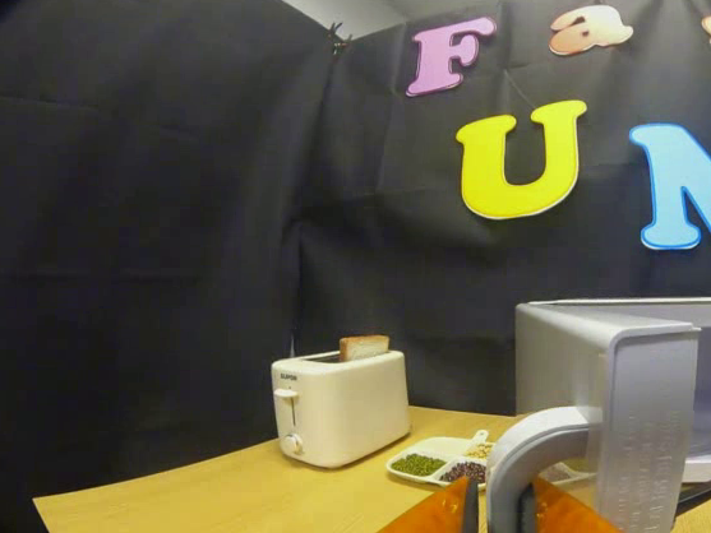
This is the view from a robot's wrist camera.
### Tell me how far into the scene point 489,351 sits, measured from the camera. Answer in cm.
80.9

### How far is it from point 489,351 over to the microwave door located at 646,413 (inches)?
29.5

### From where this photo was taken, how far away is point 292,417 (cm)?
51.6

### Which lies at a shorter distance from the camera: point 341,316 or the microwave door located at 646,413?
microwave door located at 646,413

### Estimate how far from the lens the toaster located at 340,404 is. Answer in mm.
506

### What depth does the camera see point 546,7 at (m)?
0.912

